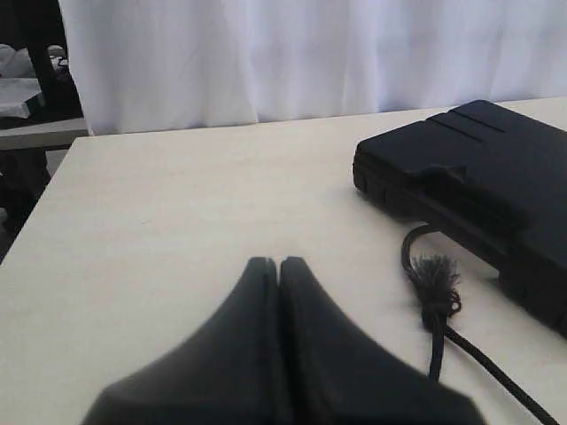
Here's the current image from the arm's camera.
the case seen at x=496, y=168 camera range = 41.2 centimeters.
